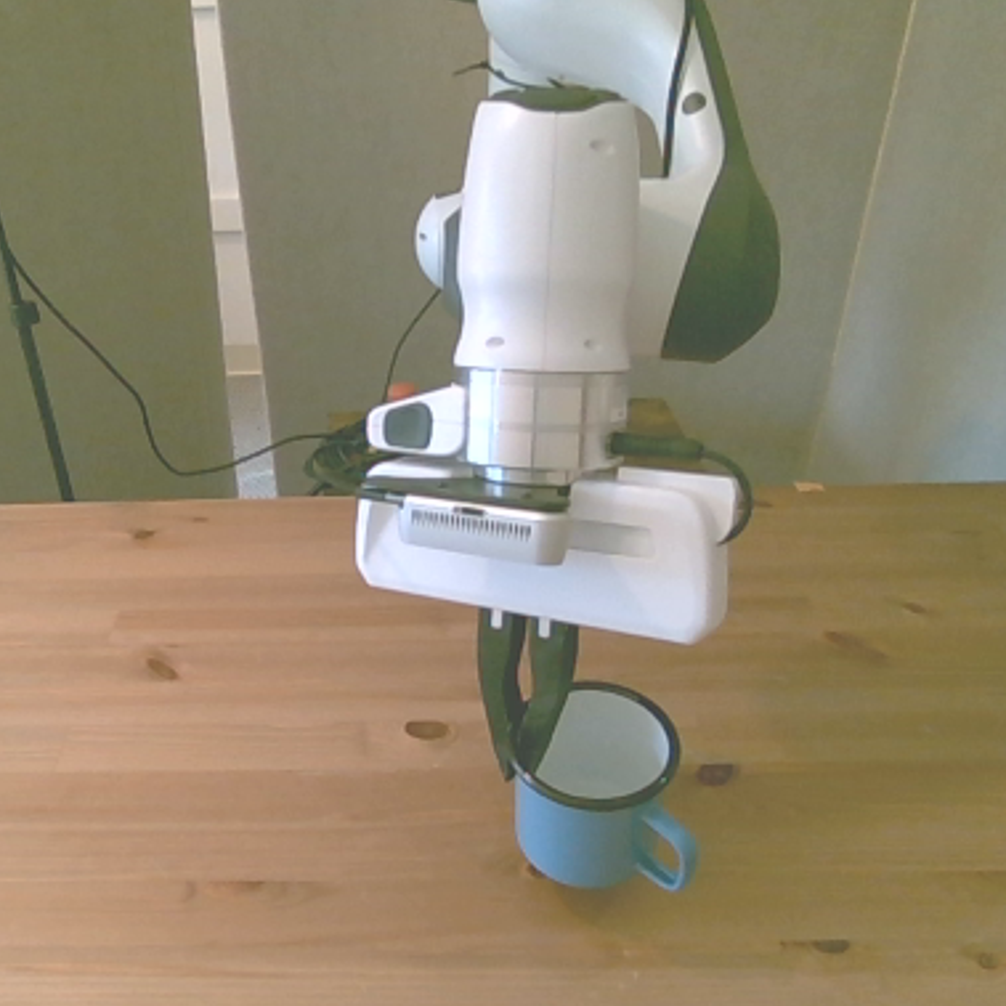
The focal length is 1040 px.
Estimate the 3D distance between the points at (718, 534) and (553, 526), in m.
0.079
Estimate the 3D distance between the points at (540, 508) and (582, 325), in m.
0.092
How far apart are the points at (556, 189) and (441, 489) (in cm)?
15.8
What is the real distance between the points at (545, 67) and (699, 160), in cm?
16.1
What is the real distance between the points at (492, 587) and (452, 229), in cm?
18.6
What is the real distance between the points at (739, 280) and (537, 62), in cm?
24.3
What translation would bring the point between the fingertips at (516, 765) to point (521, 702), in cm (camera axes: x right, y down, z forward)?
0.0, -3.8, -2.2
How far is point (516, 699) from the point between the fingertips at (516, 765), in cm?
4.4
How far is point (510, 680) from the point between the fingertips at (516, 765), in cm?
5.3
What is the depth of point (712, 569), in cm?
48.0
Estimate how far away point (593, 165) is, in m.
0.460
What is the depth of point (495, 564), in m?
0.538
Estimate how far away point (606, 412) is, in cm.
49.3
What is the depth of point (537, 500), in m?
0.507
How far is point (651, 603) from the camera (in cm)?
49.6
